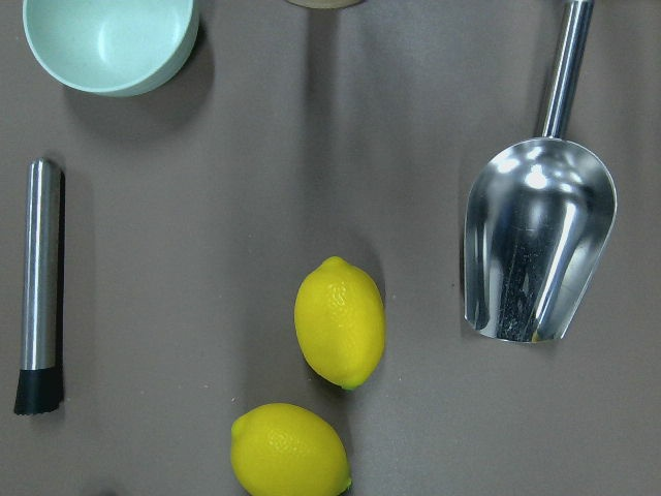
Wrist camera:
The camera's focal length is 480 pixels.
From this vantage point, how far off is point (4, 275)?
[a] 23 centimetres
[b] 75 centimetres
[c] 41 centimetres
c
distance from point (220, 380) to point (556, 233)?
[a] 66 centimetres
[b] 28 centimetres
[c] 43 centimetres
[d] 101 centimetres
b
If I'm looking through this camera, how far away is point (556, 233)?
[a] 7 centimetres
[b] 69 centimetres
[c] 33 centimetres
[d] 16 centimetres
c
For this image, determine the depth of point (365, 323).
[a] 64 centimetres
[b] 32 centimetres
b
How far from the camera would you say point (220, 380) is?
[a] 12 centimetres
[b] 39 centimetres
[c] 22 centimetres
b
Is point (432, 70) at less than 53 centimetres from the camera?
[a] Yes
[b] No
a
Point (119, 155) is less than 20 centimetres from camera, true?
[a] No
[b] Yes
a
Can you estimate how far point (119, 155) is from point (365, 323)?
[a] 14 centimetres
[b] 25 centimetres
b
